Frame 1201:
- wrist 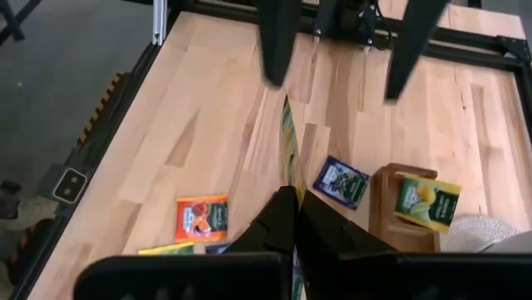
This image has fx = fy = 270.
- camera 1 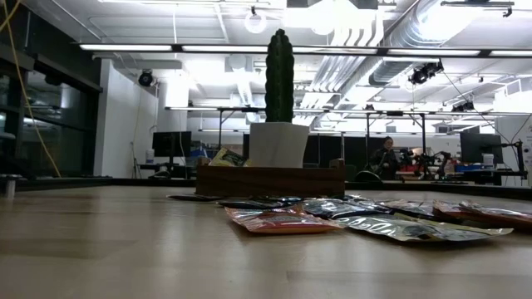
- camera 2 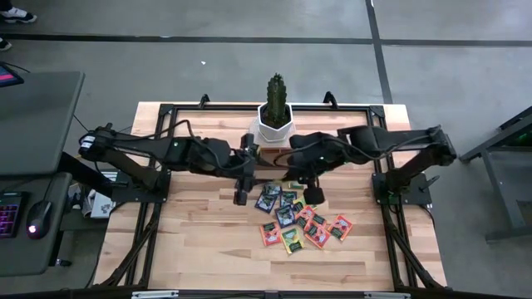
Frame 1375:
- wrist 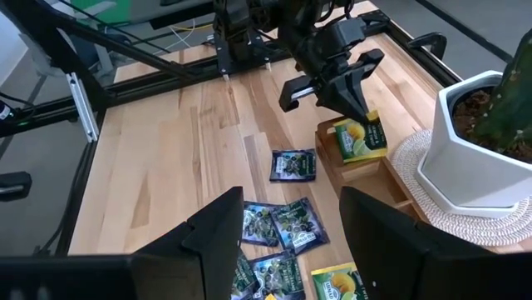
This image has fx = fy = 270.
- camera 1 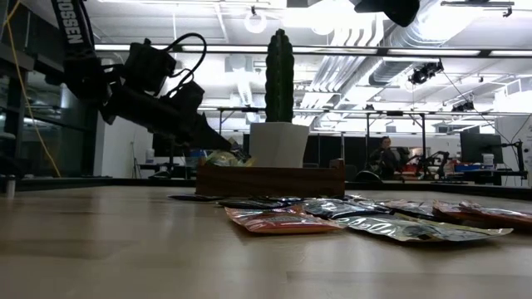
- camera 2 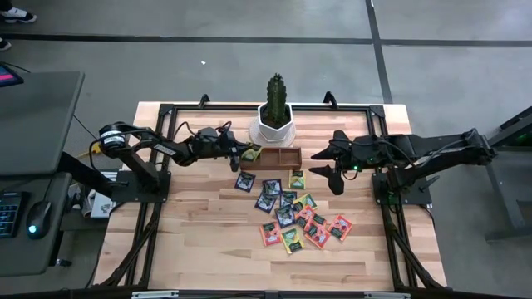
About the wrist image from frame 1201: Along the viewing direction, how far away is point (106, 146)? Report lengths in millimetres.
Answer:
Looks like 444 mm.
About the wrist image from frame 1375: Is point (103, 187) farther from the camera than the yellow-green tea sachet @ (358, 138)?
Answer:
Yes
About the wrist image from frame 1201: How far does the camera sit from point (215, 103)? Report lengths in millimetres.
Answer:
492 mm or so.
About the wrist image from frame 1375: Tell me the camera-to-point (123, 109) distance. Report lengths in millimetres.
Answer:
The depth is 649 mm.
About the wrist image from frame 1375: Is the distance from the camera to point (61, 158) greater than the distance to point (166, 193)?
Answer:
Yes
